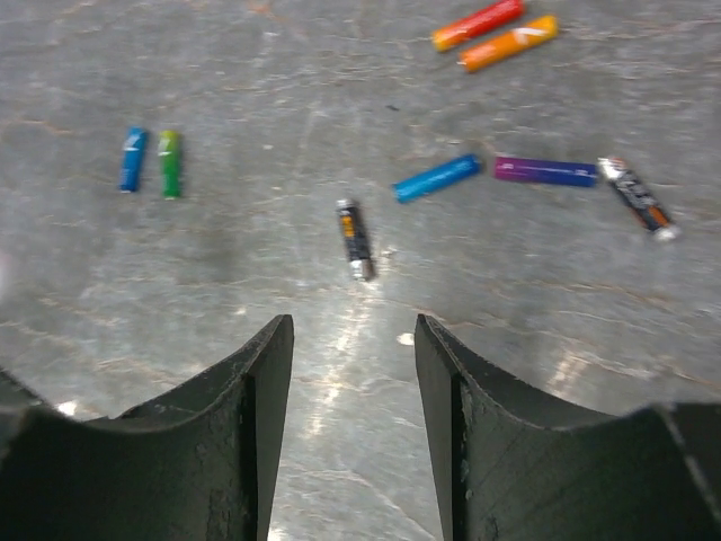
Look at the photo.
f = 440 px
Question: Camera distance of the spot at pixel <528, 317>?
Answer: 20.2 cm

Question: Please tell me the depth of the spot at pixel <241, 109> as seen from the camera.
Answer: 26.5 cm

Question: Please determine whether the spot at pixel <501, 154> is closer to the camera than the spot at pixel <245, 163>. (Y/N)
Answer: Y

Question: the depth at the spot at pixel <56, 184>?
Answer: 31.8 cm

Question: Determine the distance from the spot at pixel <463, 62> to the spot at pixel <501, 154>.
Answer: 5.2 cm

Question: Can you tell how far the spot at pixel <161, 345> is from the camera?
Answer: 27.5 cm

